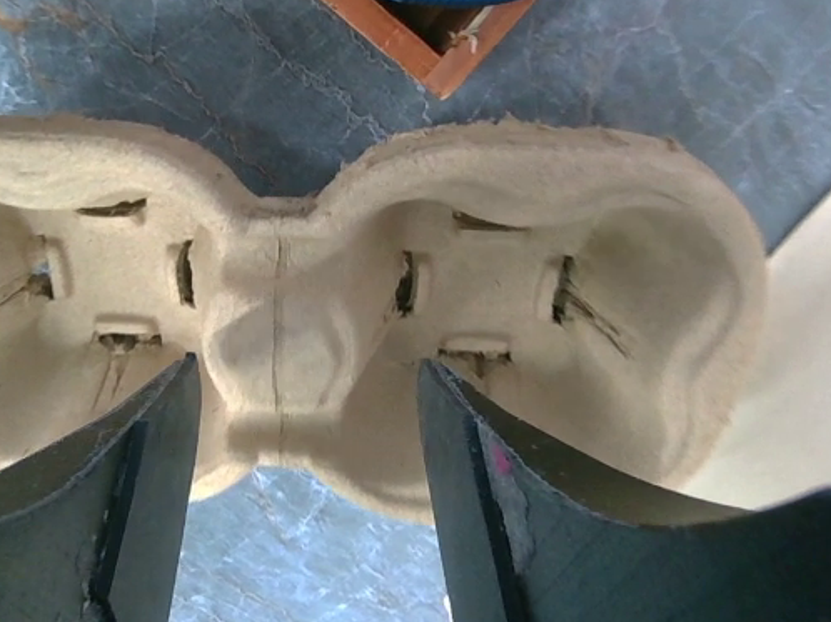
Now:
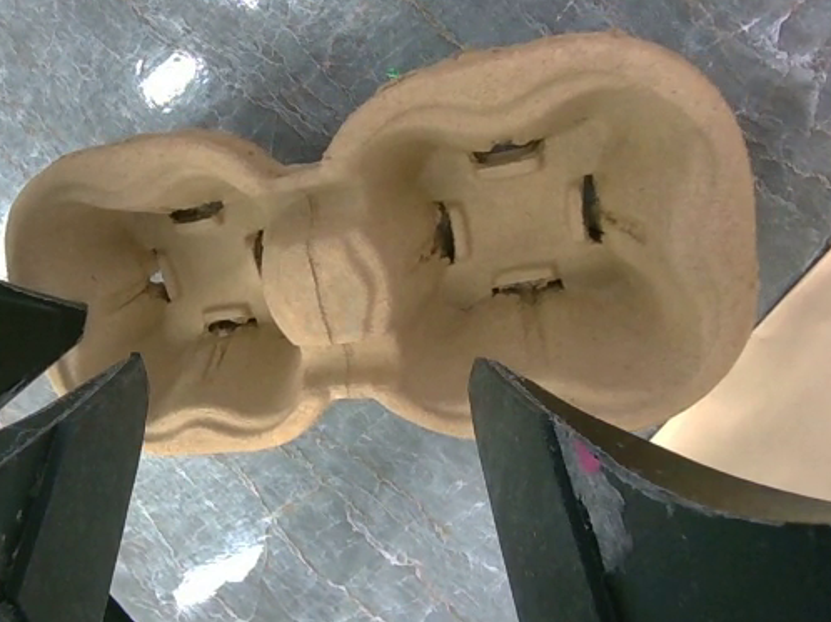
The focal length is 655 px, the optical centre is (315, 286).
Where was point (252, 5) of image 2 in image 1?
hidden
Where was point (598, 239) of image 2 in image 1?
moved
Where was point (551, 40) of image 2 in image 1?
moved
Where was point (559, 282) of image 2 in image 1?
moved
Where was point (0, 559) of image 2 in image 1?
on the gripper
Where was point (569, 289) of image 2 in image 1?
moved
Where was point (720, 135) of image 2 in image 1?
moved
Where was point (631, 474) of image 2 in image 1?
on the gripper
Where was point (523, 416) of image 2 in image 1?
on the gripper
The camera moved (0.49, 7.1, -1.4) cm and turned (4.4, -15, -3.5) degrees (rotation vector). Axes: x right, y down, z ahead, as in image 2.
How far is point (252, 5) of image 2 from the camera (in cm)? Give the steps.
In image 1: hidden, so can't triangulate
Depth ≈ 22.3 cm
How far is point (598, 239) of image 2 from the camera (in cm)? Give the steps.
In image 1: it moved, so can't triangulate
Depth ≈ 19.6 cm
